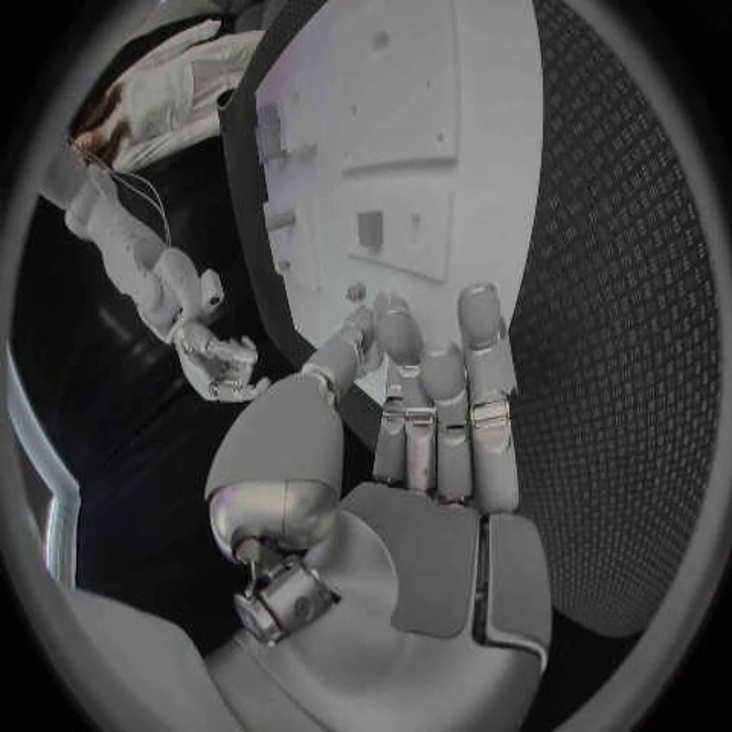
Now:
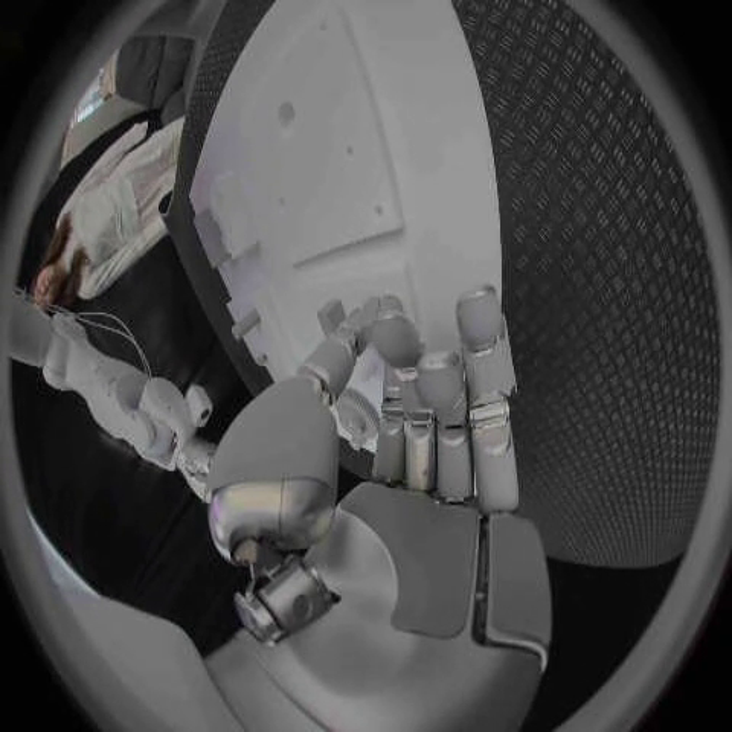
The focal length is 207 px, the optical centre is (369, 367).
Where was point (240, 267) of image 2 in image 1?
[289, 166]
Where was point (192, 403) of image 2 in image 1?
[205, 284]
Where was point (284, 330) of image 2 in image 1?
[315, 237]
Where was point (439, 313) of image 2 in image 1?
[470, 250]
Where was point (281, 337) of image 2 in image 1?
[310, 244]
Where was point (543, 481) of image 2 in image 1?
[525, 476]
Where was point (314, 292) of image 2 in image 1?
[359, 199]
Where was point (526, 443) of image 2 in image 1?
[520, 423]
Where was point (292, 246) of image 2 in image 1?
[349, 152]
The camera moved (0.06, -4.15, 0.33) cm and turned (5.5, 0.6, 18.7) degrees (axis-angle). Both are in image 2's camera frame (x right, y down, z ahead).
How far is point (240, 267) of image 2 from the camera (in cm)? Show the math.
In image 1: (289, 166)
Lens distortion: too large to triangulate
Estimated depth ≈ 23.2 cm
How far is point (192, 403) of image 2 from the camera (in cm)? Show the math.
In image 1: (205, 284)
Lens distortion: too large to triangulate
Estimated depth ≈ 27.7 cm
